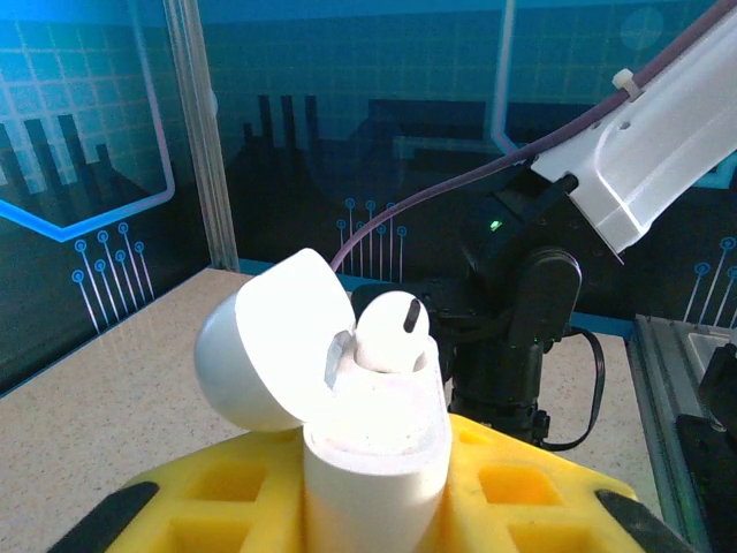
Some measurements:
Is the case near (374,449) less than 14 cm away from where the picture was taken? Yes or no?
yes
